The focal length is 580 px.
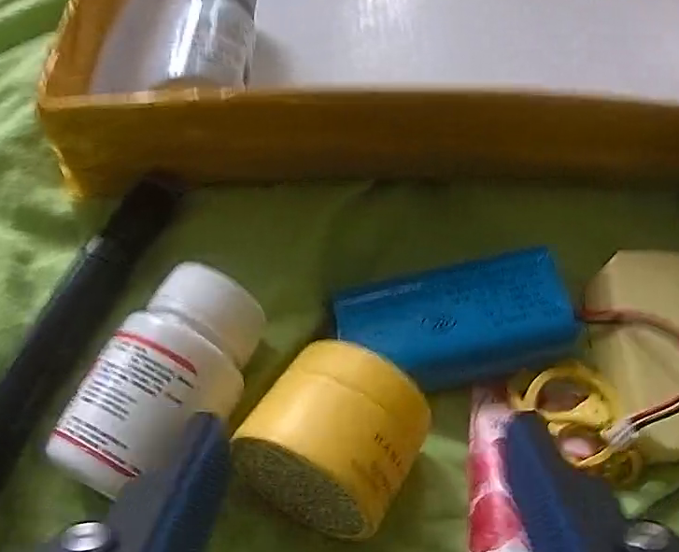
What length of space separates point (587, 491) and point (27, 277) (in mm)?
160

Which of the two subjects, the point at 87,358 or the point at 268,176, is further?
the point at 268,176

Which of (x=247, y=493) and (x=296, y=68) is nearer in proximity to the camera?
(x=247, y=493)

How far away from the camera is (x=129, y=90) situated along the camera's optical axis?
201 millimetres

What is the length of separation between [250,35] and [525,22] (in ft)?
0.41

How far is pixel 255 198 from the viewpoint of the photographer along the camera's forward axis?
0.590 feet

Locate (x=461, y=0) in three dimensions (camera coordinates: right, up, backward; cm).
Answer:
(5.5, 12.7, -24.0)

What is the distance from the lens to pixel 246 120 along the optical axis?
157mm

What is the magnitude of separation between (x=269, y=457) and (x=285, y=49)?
0.540 feet

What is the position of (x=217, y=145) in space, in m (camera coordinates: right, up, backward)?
(-0.036, 0.039, -0.165)

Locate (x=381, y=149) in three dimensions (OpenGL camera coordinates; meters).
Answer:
(0.012, 0.038, -0.170)

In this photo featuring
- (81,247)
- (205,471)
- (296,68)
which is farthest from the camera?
(296,68)

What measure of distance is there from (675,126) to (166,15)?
212 mm

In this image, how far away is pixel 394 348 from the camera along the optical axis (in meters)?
0.15

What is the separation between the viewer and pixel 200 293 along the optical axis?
0.452 feet

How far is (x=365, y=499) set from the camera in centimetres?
11.6

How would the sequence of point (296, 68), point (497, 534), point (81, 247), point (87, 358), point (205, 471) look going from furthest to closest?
point (296, 68)
point (81, 247)
point (87, 358)
point (497, 534)
point (205, 471)

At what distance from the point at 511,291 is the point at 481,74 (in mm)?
104

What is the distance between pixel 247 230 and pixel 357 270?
0.04 meters

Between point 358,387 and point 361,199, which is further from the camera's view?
point 361,199

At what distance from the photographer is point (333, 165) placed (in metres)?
0.18

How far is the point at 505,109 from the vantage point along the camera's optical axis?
15.5 cm

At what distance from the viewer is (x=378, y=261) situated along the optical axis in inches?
6.79
